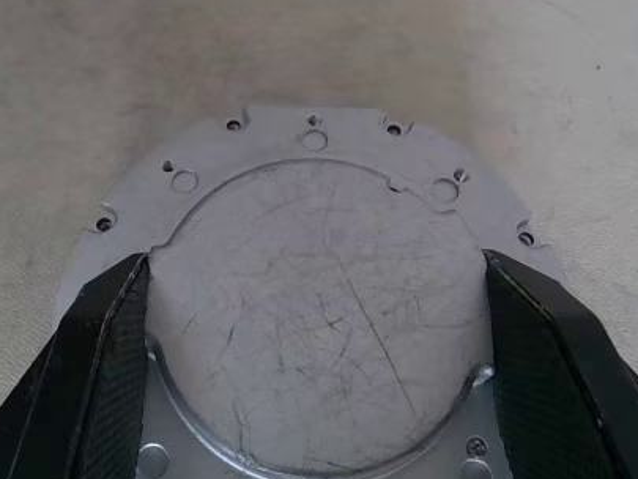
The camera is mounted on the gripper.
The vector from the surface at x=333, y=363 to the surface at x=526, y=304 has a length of 29 millimeters.
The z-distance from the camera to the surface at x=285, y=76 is 171 millimeters.
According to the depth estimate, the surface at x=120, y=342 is 83 millimeters from the camera.
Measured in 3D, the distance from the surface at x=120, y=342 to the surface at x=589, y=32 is 163 millimeters.
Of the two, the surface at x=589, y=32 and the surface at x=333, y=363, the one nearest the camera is the surface at x=333, y=363.
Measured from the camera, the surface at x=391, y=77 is 173 millimeters away.
